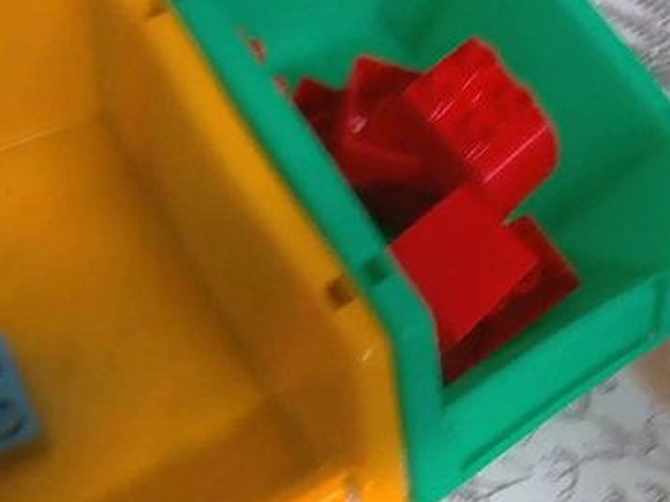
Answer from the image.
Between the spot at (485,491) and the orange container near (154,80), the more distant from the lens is the spot at (485,491).
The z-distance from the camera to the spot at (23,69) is 22.1 centimetres.
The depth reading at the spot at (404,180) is 23.5 centimetres.
